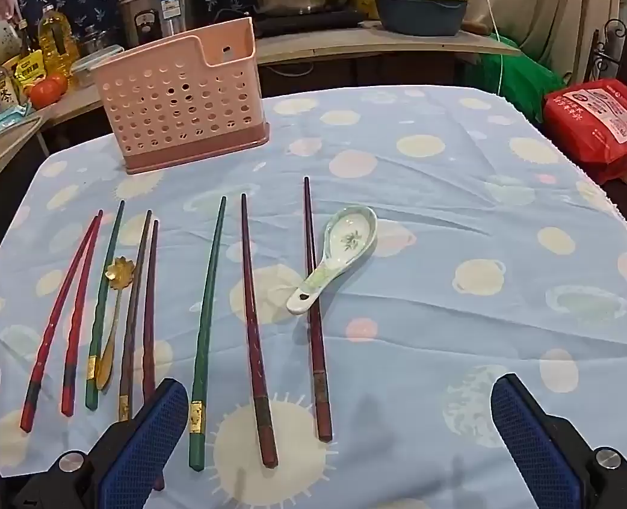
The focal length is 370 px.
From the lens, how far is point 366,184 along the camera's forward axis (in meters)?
0.339

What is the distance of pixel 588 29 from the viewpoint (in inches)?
33.50

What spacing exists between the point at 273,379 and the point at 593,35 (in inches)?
56.85

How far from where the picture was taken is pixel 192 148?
415 millimetres

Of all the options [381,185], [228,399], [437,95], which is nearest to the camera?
[228,399]

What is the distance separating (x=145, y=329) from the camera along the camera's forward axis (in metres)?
0.244

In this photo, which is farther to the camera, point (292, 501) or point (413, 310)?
point (413, 310)

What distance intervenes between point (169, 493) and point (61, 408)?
0.358 feet

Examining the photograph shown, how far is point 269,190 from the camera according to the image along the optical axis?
1.141 ft

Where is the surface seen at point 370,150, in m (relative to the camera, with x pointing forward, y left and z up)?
(0.386, -0.060, 0.112)

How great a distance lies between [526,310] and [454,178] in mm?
159

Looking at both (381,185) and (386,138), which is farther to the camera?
(386,138)

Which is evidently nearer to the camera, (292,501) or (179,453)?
(292,501)

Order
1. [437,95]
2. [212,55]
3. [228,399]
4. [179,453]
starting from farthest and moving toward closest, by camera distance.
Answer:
[437,95], [212,55], [228,399], [179,453]

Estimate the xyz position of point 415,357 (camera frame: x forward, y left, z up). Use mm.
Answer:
(207, -59, -60)

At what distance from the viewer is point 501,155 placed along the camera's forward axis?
1.182 ft

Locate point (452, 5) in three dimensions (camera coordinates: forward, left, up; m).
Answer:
(0.688, -0.310, 0.592)

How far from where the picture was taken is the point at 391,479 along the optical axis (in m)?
0.158

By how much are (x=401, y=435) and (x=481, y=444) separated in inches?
1.72

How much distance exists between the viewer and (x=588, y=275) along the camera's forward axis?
0.232 metres

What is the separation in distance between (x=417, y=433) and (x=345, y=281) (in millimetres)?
117

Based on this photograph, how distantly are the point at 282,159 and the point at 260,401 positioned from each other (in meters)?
0.265

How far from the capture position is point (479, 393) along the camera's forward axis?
18.3 cm
